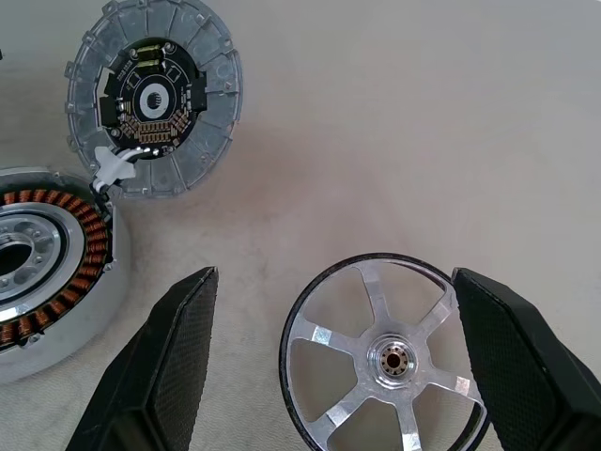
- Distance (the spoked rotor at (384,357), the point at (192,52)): 0.147 meters
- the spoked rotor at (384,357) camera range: 0.128 meters
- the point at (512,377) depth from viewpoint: 0.073 meters
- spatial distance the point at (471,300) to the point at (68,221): 0.163 meters
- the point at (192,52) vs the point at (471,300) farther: the point at (192,52)
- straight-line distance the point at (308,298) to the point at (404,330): 0.037 meters
